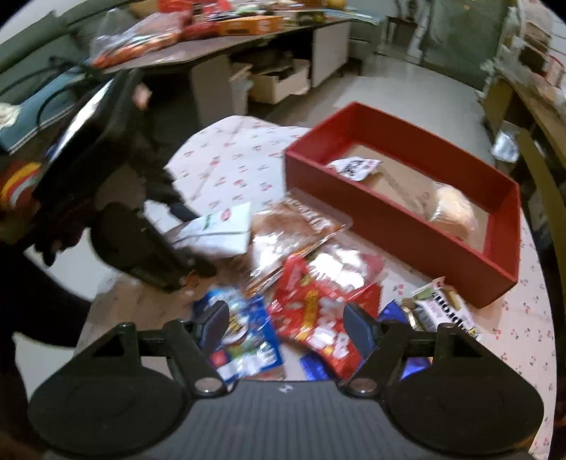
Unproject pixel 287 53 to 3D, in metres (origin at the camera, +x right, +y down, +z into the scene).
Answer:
(0.009, -0.711, 0.783)

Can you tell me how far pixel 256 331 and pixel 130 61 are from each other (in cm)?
68.3

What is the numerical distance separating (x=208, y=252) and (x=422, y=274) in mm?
222

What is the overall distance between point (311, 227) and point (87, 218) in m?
0.197

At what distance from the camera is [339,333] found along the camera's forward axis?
0.661ft

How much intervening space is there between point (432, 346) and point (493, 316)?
9.56 inches

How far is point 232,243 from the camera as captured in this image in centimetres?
22.3

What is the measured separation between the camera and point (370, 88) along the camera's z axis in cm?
121.5

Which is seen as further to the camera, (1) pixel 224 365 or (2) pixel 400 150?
(2) pixel 400 150

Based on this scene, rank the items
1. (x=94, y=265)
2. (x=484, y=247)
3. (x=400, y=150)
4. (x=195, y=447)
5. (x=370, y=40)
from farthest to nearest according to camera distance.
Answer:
1. (x=370, y=40)
2. (x=94, y=265)
3. (x=400, y=150)
4. (x=484, y=247)
5. (x=195, y=447)

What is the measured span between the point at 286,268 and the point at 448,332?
0.165 m

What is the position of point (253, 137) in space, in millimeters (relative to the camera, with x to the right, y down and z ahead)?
(-50, -170, 389)

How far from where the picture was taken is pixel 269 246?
251 mm

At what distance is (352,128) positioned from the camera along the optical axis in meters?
0.379

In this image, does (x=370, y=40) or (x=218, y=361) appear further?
(x=370, y=40)

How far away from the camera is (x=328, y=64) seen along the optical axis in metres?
0.997

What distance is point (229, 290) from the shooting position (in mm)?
242

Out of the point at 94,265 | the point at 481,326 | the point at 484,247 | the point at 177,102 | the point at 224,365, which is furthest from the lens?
the point at 94,265

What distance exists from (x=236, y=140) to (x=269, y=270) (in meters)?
0.244

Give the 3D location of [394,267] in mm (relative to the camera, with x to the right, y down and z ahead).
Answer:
(117, 23, 265)

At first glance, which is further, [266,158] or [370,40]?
[370,40]

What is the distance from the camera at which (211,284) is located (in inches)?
9.92

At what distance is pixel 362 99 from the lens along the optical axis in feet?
3.663
